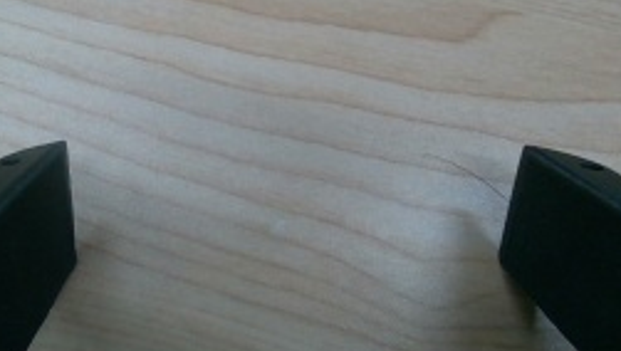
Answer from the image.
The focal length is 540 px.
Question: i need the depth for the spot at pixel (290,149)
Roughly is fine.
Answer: 11 cm

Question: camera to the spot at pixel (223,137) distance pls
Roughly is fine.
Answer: 11 cm

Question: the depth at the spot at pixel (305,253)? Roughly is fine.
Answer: 10 cm

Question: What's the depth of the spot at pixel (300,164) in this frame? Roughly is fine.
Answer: 11 cm

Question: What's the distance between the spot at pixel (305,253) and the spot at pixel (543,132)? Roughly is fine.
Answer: 6 cm

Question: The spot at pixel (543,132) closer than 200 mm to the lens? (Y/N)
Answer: Y

